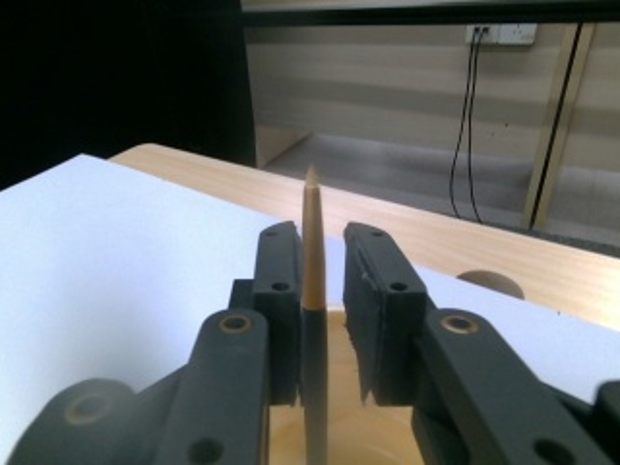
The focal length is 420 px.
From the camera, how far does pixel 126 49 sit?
53.86 inches

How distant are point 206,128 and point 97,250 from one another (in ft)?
3.87

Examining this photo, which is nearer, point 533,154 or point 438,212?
point 533,154

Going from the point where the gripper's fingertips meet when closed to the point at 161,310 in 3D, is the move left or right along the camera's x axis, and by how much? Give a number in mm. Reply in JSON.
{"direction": "left", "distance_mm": 110}

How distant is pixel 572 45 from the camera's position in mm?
1109

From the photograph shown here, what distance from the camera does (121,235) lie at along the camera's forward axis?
1.280ft

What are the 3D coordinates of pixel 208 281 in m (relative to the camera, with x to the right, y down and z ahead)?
(-0.079, 0.038, 0.323)

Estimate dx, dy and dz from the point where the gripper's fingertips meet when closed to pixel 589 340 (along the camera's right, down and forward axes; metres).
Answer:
(0.159, 0.056, 0.139)

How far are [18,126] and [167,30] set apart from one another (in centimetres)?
55.0

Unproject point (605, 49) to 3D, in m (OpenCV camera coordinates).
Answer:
(0.734, -0.457, 1.088)

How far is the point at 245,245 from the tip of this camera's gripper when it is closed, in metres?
0.25

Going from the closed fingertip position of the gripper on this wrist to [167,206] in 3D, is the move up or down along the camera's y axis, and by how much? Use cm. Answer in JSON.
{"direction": "up", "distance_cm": 3.3}

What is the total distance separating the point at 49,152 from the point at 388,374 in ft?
4.61

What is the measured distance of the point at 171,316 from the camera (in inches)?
11.57

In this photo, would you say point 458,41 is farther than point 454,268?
Yes

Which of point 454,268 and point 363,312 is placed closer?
point 363,312

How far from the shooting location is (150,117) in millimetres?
1501

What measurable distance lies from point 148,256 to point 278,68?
1.41m

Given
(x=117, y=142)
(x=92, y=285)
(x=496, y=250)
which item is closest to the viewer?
(x=92, y=285)

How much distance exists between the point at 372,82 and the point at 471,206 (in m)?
0.56

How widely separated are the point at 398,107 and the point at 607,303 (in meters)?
1.23

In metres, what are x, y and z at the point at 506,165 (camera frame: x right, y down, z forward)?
(0.637, -0.218, 1.406)

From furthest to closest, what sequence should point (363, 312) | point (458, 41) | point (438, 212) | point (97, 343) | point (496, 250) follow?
1. point (438, 212)
2. point (458, 41)
3. point (496, 250)
4. point (97, 343)
5. point (363, 312)

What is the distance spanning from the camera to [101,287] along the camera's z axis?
1.075ft

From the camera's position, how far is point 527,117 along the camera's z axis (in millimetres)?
1246

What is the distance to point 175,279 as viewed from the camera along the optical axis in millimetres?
329

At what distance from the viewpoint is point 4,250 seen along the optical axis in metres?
0.39
